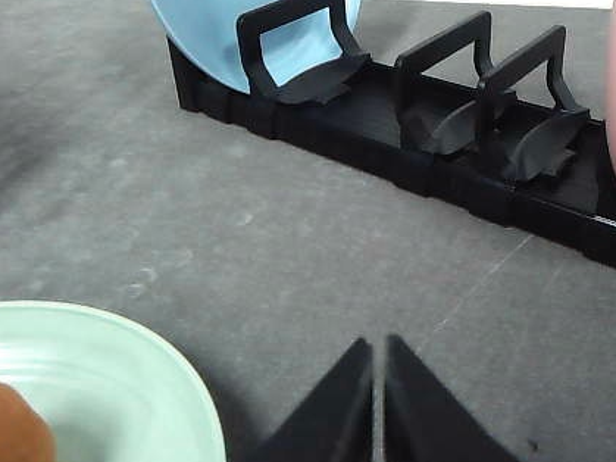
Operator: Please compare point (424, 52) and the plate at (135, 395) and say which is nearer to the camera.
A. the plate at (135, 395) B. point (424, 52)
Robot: A.
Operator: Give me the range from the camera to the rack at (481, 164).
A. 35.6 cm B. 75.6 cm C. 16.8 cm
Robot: A.
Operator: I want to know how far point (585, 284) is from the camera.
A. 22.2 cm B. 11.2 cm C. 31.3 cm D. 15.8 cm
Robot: C.
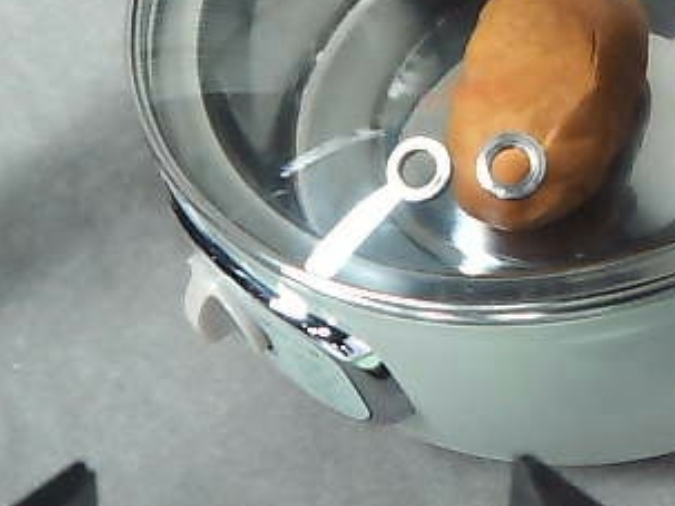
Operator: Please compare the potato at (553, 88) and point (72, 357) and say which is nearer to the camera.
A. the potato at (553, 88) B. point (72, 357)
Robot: A.
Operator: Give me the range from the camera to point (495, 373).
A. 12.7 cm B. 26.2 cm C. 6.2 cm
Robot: B.
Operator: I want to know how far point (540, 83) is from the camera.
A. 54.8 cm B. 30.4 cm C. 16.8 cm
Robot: B.
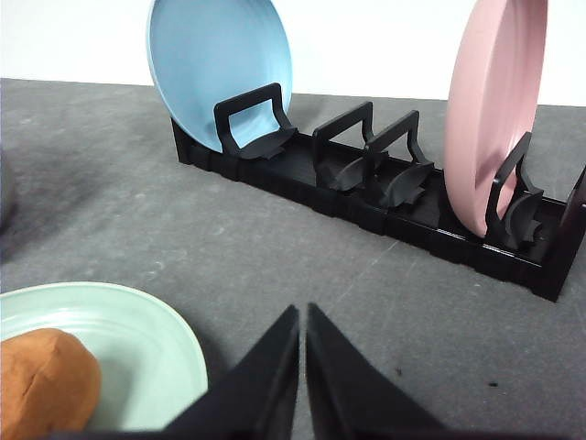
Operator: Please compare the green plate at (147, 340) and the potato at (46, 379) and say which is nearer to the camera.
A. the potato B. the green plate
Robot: A.
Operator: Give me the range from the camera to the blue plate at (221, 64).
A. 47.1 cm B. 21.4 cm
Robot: A.
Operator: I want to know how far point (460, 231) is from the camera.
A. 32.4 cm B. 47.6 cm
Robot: A.
